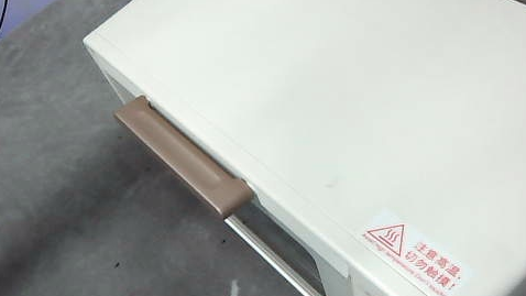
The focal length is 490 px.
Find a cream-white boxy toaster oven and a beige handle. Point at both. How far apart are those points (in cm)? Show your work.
Cream-white boxy toaster oven: at (373, 111), depth ≈ 29.8 cm
Beige handle: at (225, 192), depth ≈ 31.4 cm
Gap across the image ≈ 10.1 cm
Depth gap = 31.4 - 29.8 = 1.6 cm
Straight-line distance = sqrt(gap across the image^2 + depth gap^2) = sqrt(10.1^2 + 1.6^2) = 10.2 cm
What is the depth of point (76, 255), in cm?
55.7
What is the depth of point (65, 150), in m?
0.643
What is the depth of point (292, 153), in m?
0.299
